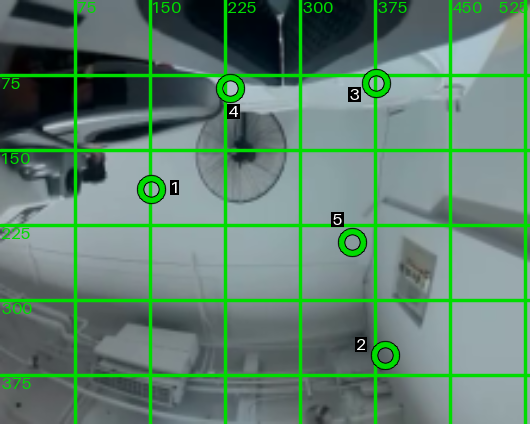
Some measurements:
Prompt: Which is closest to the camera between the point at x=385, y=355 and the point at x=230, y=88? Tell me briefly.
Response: Pretty sure it's the point at x=230, y=88.

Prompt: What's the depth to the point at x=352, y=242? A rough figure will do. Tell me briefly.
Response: Estimated at 7 ft.

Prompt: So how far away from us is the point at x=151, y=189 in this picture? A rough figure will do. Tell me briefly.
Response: Depth: 7 ft.

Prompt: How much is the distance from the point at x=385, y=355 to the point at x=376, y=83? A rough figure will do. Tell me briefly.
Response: 7 ft or so.

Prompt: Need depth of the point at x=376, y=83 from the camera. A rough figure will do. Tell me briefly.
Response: About 1 ft.

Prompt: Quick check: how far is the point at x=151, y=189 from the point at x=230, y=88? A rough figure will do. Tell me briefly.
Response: My estimate is 6 ft.

